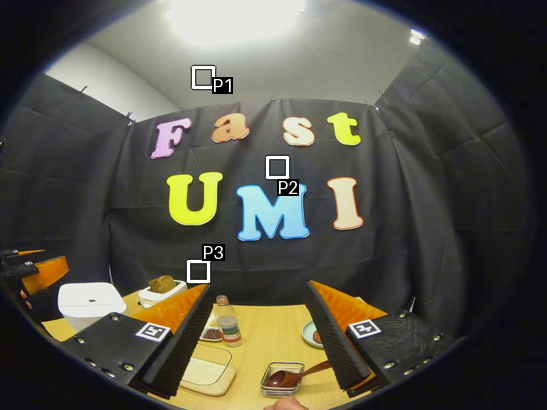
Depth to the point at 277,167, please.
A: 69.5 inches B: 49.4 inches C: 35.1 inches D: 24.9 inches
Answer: C: 35.1 inches
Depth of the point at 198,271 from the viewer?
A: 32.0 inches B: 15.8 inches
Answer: A: 32.0 inches
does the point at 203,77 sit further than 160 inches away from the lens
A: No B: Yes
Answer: A: No
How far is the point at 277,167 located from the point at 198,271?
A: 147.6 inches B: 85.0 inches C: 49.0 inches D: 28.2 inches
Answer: D: 28.2 inches
